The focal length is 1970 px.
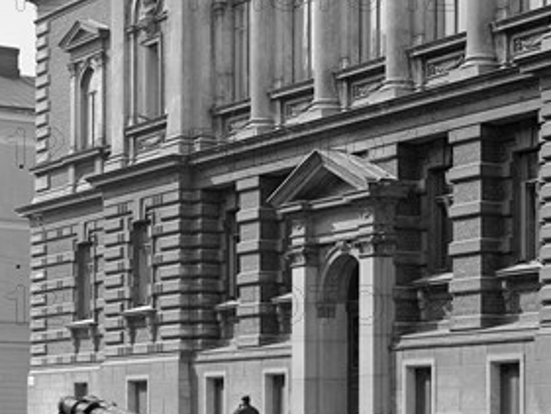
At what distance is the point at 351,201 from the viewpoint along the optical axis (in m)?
39.5

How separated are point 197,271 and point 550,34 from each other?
1486 cm

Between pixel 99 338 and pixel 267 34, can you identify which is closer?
pixel 267 34

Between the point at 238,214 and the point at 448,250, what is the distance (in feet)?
27.0

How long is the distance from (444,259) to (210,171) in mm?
9200

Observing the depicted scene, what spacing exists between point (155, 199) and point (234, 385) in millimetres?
5713

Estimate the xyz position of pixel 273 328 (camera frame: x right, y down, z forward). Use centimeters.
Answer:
(-4, 271, 4403)

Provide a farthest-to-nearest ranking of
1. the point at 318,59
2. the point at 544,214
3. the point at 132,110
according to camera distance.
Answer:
the point at 132,110 → the point at 318,59 → the point at 544,214

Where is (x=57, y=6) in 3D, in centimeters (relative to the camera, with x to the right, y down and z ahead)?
(-622, -572, 5688)

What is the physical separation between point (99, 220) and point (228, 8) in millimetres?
8480

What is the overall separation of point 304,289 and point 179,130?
7.19m

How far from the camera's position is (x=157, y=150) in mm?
48152

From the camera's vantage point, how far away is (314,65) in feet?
139

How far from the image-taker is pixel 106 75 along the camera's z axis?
52.9 m

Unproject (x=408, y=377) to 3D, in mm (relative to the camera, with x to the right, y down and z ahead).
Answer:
(2609, 3343, 38495)

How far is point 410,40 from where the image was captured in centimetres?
3940

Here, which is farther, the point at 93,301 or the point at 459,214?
the point at 93,301

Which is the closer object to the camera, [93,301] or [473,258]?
[473,258]

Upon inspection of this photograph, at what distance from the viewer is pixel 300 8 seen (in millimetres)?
44040

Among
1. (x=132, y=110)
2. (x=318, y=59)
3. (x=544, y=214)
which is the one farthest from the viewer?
(x=132, y=110)

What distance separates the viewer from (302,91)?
141 ft

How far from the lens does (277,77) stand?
146ft

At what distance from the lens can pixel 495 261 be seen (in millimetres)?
36386
